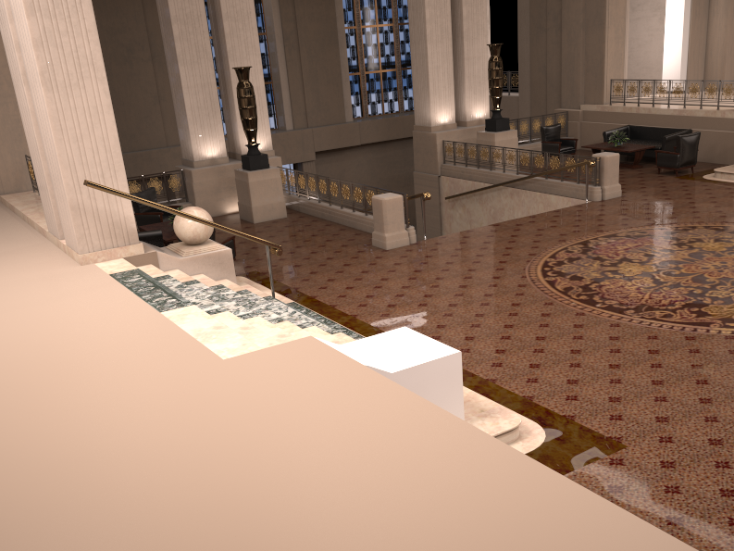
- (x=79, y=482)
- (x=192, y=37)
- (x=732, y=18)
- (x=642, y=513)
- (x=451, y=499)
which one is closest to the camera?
(x=451, y=499)

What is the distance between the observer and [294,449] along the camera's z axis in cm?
479

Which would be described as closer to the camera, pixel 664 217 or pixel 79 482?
pixel 79 482

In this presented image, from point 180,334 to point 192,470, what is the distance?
2.49 meters

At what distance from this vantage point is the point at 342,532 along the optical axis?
391 cm

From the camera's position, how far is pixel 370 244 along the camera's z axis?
13.6 m

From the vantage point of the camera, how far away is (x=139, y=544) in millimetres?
3966

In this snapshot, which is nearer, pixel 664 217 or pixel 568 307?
pixel 568 307

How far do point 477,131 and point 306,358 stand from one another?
1461 centimetres

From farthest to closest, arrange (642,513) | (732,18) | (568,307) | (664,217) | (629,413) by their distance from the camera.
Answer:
(732,18) → (664,217) → (568,307) → (629,413) → (642,513)

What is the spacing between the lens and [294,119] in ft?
82.3

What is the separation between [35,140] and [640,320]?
7.46 metres

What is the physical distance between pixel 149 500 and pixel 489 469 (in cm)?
186

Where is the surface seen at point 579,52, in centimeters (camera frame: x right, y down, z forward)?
(546, -566, 2146)

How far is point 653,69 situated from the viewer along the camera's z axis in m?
26.5

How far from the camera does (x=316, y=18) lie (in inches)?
977

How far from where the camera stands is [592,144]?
19.3 metres

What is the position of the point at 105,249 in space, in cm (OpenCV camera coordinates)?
(-305, -29, 978)

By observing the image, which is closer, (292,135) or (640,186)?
(640,186)

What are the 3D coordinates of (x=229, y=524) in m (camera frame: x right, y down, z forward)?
(-0.70, 1.26, 4.06)

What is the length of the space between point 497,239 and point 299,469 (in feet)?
30.2

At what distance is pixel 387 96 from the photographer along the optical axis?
27288 mm

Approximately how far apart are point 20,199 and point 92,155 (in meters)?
5.02
